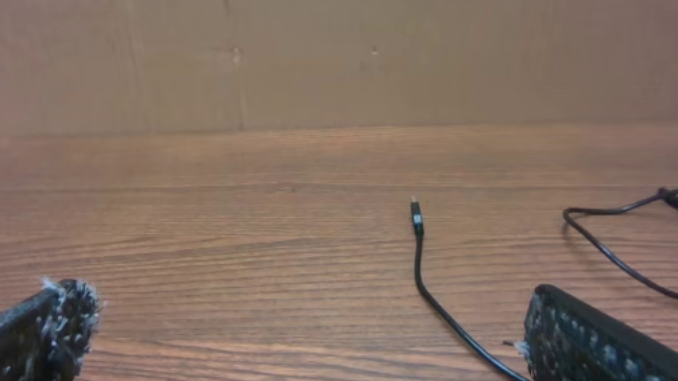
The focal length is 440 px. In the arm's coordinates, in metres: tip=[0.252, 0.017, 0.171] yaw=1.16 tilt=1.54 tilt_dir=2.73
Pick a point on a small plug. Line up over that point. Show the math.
Small plug: pixel (414, 205)
Spot straight below the gripper: below the image
Gap right in the image ≈ 0.085 m
Gap up in the image ≈ 0.293 m
Image right, in the arm's axes = (cos(yaw), sin(yaw)) = (cos(1.16), sin(1.16)) = (0.399, 0.917)
Image up, in the arm's axes = (-sin(yaw), cos(yaw)) = (-0.917, 0.399)
Move = gap right · image right + gap up · image up = 0.085 · (0.399, 0.917) + 0.293 · (-0.917, 0.399) = (-0.235, 0.195) m
Goal = tip + move = (0.252, 0.017) + (-0.235, 0.195) = (0.017, 0.212) m
Distance to move = √((-0.235)² + 0.195²) = 0.305 m
Lined up already (within 0.02 m)? 0.305 ≥ 0.02, so no
